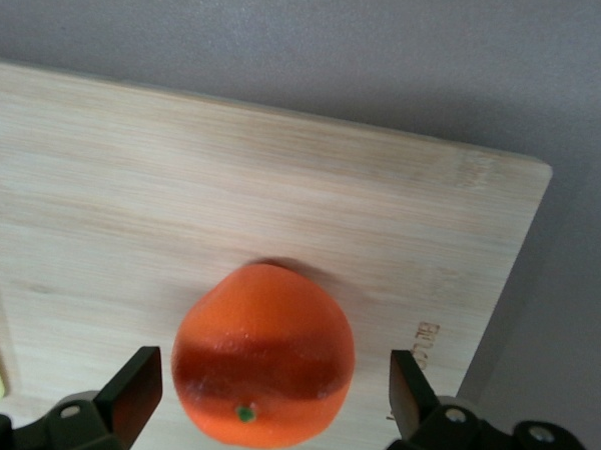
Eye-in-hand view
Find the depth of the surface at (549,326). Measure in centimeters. 20.0
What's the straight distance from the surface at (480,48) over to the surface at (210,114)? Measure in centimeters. 11.3
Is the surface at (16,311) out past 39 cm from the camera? no
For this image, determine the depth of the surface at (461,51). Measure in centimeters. 15.6
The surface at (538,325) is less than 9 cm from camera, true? no
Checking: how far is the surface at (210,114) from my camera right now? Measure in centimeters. 16.0
